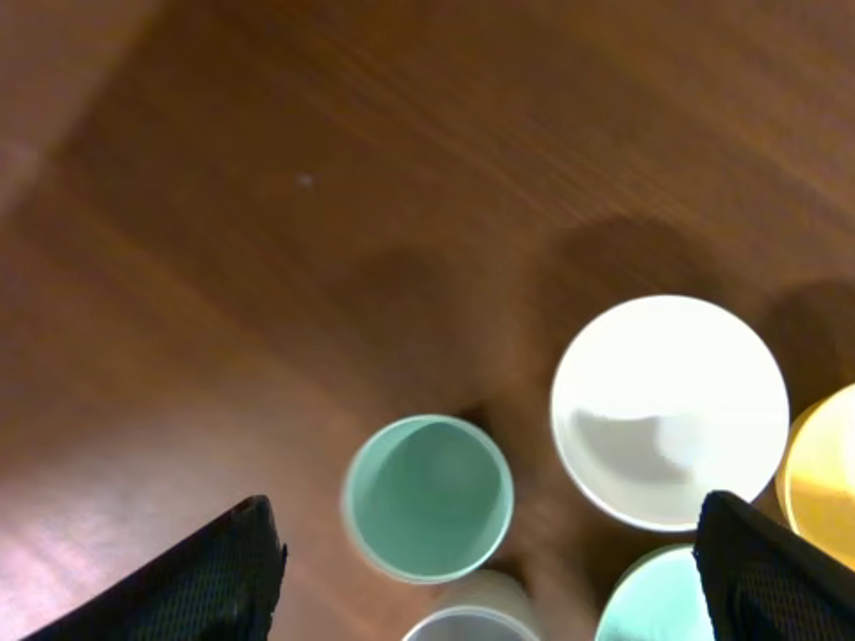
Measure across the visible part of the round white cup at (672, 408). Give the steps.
True size ~ 12.1 cm
Endpoints: (562, 462), (773, 359)
Size in the image = sqrt((773 - 562)**2 + (462 - 359)**2) = 235 px
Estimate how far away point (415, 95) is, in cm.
37.7
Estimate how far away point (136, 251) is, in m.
0.384
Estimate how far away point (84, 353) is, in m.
0.381
